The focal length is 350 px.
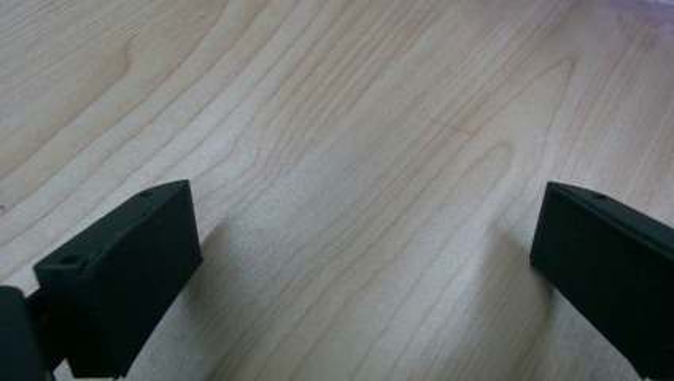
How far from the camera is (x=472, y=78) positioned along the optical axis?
0.405 ft

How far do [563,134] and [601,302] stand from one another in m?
0.066

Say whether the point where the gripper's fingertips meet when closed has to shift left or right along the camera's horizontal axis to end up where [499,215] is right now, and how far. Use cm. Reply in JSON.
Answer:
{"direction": "right", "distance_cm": 3.9}

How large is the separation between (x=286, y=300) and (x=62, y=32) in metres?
0.135

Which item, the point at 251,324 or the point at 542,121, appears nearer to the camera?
the point at 251,324

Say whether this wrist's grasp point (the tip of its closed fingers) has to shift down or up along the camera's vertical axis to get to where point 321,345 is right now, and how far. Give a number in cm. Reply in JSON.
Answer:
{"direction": "down", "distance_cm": 3.2}

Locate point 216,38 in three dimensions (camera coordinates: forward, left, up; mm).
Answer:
(131, 46, 58)

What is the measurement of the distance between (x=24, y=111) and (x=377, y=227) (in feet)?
0.412

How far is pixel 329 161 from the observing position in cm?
11.0

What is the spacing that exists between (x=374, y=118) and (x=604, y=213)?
0.228 feet

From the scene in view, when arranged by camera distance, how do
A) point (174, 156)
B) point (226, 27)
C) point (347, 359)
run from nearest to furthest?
point (347, 359)
point (174, 156)
point (226, 27)

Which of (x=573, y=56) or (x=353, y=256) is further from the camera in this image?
(x=573, y=56)

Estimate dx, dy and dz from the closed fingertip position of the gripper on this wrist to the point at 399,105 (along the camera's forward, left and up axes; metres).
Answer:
(0.005, -0.012, 0.037)

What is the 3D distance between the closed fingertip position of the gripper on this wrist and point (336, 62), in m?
0.057

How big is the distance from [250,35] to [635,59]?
0.475ft

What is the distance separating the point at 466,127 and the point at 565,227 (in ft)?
0.162

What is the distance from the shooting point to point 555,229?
7.9 centimetres

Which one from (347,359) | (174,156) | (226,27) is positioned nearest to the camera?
(347,359)

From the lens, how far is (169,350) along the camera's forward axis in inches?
3.49

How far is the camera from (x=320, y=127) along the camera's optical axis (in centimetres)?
11.5

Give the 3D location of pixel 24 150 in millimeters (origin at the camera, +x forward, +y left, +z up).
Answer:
(111, 102, 13)

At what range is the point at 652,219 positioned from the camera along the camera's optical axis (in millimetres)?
66

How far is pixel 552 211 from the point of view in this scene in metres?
0.079

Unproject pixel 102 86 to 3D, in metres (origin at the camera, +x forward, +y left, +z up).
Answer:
(0.122, 0.083, 0.037)

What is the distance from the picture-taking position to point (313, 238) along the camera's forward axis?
0.100m

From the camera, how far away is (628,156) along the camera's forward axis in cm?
11.1
